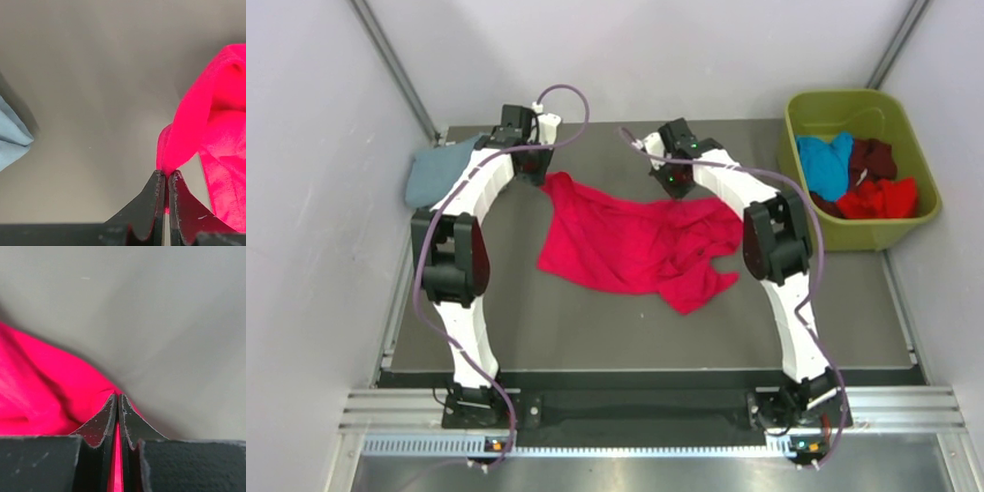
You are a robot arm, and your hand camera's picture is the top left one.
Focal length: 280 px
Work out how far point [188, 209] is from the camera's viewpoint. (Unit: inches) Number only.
3.4
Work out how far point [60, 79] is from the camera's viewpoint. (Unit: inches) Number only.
9.9
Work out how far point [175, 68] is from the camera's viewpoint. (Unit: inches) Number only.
8.9
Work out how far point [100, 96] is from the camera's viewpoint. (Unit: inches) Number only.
9.7
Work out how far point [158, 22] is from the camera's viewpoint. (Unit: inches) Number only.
8.8
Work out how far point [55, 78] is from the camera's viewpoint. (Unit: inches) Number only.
9.9
